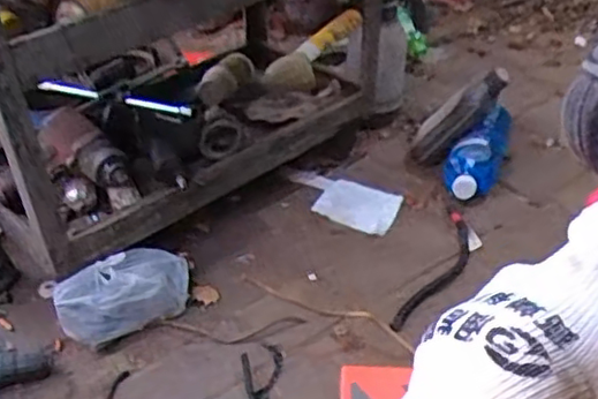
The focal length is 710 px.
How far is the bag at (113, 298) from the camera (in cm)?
101.6
